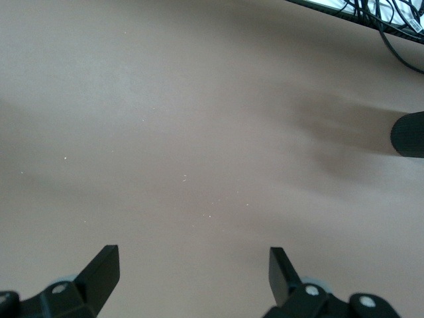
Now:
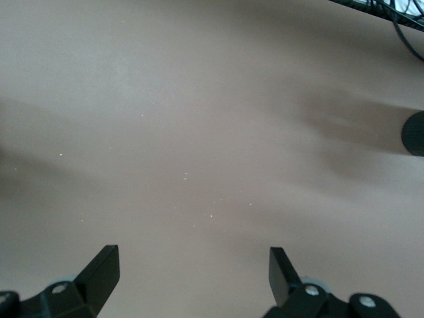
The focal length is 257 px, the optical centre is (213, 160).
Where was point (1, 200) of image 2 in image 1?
[6, 202]
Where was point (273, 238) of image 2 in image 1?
[272, 239]
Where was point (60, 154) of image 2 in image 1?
[64, 158]
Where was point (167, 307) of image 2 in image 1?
[168, 307]
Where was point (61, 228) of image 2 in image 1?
[64, 230]
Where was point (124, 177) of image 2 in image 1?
[126, 180]
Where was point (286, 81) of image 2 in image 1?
[280, 87]
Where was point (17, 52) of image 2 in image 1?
[25, 61]
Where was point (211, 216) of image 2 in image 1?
[210, 216]
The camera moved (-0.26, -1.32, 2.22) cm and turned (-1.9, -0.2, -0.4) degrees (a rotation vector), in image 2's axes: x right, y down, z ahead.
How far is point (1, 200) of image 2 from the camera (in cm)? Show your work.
Match in image 1: (6, 202)
Lens distortion: small
With the camera's turn undone = (6, 202) rotated by (1.9, 0.2, 0.4) degrees = (8, 192)
Parallax in y = 192 - 200 = -8 px, too small to triangulate
Depth ~ 54.9 cm
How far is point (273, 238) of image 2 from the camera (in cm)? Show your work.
Match in image 1: (272, 239)
Lens distortion: small
With the camera's turn undone = (272, 239) rotated by (1.9, 0.2, 0.4) degrees = (272, 230)
Parallax in y = 230 - 238 = -8 px, too small to triangulate
Depth ~ 55.4 cm
